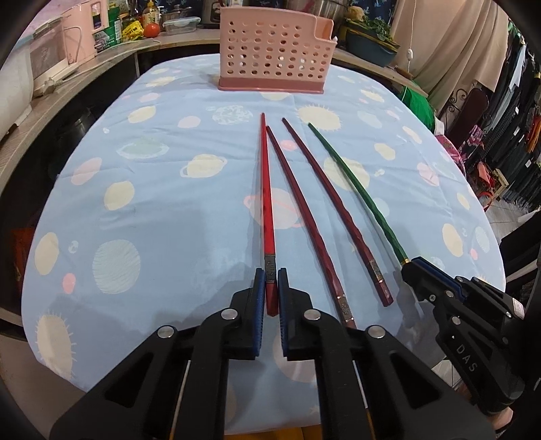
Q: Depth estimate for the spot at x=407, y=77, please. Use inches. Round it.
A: 25 inches
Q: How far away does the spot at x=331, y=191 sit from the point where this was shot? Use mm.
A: 187 millimetres
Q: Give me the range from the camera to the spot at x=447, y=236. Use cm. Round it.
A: 18 centimetres
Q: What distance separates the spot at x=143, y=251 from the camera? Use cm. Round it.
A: 14 centimetres
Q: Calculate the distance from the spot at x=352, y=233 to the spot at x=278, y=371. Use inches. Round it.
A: 5 inches
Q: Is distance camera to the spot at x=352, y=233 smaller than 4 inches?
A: no
